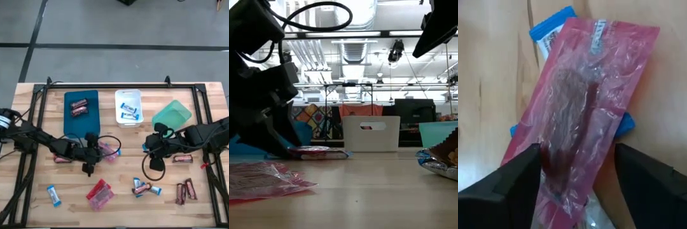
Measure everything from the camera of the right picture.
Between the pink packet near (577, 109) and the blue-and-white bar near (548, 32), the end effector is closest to the pink packet.
